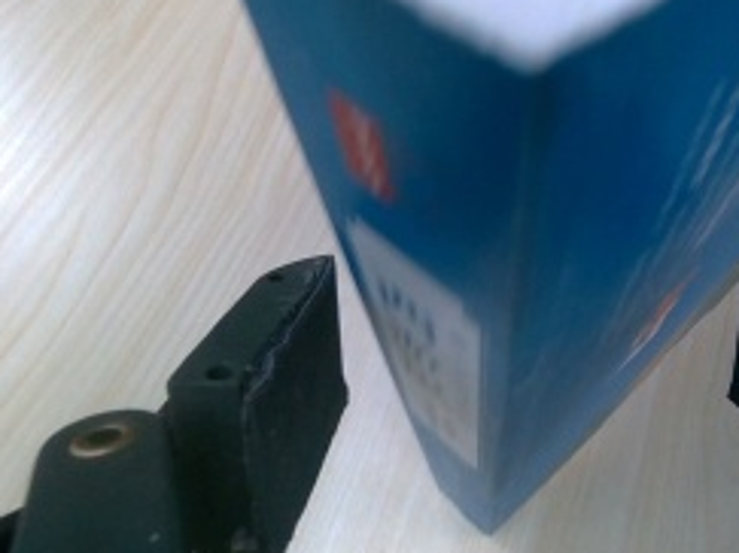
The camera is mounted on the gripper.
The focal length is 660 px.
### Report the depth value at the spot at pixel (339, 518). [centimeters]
25 centimeters

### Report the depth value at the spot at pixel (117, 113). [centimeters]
35 centimeters

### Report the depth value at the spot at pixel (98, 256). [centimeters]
32 centimeters

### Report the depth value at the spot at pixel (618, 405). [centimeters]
25 centimeters

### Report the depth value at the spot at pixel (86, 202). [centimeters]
33 centimeters

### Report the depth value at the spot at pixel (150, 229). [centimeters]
32 centimeters

